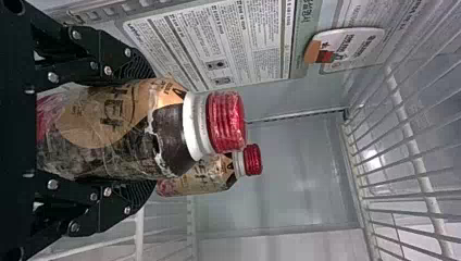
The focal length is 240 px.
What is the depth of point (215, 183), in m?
0.264
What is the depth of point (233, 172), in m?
0.266
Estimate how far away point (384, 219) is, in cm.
30.8
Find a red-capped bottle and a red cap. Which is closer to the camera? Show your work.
Red-capped bottle: pixel (213, 175), depth ~ 26.1 cm
Red cap: pixel (226, 125), depth ~ 12.0 cm
Compare the depths: 12.0 < 26.1
Answer: red cap
